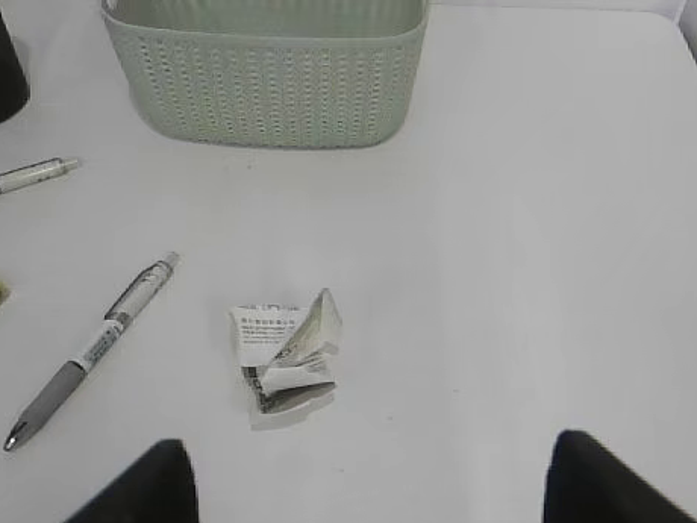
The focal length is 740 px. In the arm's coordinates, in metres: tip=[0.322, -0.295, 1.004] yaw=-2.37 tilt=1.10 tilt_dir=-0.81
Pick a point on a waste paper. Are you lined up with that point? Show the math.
Waste paper: pixel (287, 352)
Spot straight below the gripper: below the picture
Error right in the picture: about -0.040 m
Error up in the picture: about 0.183 m
Picture right, in the arm's axes = (cos(yaw), sin(yaw)) = (cos(-2.37), sin(-2.37)) = (-0.717, -0.697)
Picture up, in the arm's axes = (-sin(yaw), cos(yaw)) = (0.697, -0.717)
Move = error right * picture right + error up * picture up = -0.040 * (-0.717, -0.697) + 0.183 * (0.697, -0.717) = (0.156, -0.103) m
Goal = tip + move = (0.322, -0.295) + (0.156, -0.103) = (0.478, -0.398) m
Distance to move = sqrt(0.156^2 + (-0.103)^2) = 0.187 m
Lined up (within 0.02 m)? 0.187 >= 0.02, so no
